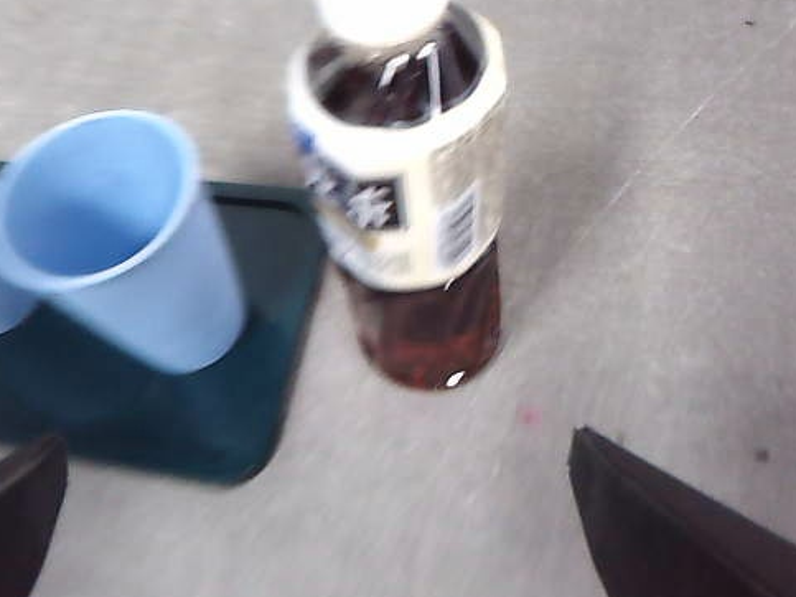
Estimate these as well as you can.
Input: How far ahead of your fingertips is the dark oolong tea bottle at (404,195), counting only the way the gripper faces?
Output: About 9.6cm along the axis.
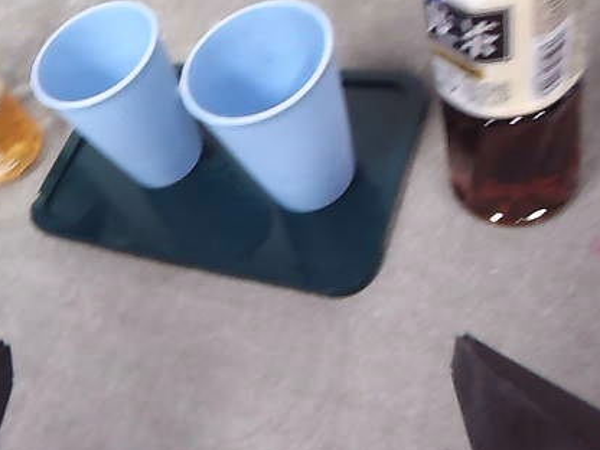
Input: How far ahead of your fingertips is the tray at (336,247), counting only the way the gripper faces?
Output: About 24.5cm along the axis.
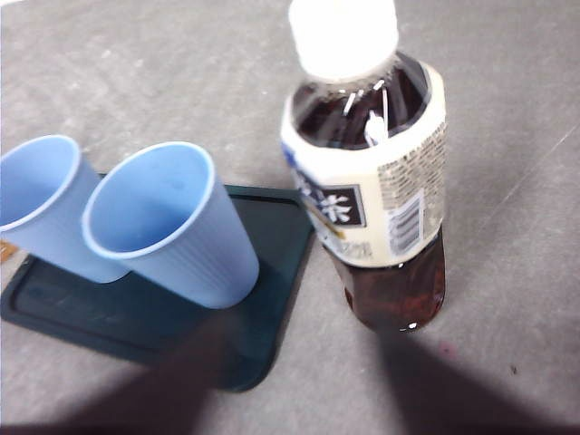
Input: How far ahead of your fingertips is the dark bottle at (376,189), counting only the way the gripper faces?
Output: About 3.7cm along the axis.
